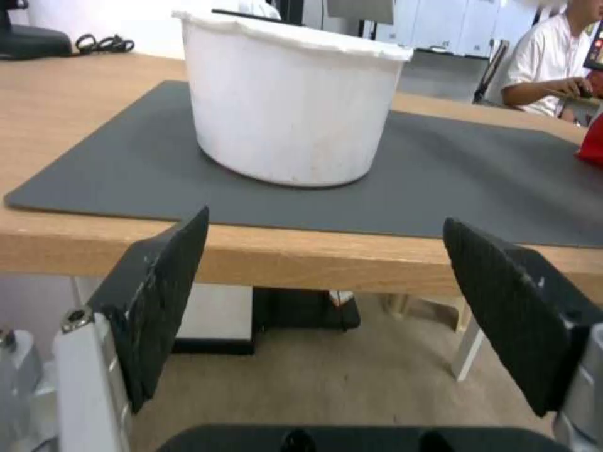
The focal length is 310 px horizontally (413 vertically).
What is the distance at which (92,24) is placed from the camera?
72.5 centimetres

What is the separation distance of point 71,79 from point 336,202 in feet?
1.51

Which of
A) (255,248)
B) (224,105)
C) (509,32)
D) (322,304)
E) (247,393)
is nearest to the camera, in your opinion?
(255,248)

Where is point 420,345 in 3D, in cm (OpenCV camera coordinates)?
(50.4, 37.4, 128.3)

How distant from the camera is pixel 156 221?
0.733 feet

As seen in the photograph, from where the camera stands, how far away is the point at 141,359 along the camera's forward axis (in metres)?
0.08

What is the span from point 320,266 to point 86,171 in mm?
204

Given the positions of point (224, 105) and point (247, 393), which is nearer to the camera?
point (224, 105)

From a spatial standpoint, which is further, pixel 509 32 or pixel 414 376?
pixel 509 32

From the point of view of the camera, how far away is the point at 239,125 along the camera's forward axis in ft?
0.85

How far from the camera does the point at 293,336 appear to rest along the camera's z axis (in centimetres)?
122.5

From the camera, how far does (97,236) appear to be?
20.3cm

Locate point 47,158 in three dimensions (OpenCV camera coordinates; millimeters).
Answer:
(-223, -45, 267)

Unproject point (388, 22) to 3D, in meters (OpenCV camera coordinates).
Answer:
(0.498, -0.869, 1.730)

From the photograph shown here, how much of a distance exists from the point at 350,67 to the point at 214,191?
0.13 m

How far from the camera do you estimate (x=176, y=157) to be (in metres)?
0.30

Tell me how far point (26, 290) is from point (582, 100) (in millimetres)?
2263

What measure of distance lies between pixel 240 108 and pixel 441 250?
18.8 centimetres

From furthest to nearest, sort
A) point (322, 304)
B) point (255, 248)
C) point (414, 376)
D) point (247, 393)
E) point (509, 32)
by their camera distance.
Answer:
point (509, 32) → point (322, 304) → point (414, 376) → point (247, 393) → point (255, 248)

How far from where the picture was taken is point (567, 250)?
280mm

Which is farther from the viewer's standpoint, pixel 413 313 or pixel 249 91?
pixel 413 313

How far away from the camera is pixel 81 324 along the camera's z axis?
7.3 cm

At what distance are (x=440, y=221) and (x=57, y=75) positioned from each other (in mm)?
578
